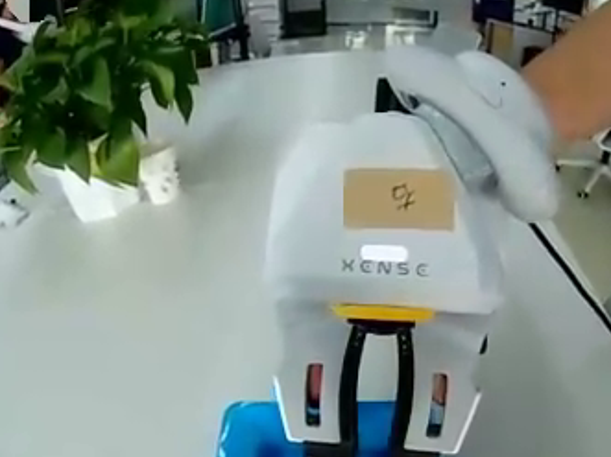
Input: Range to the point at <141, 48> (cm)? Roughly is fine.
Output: 42 cm
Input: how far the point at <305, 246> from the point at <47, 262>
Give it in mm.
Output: 537 mm
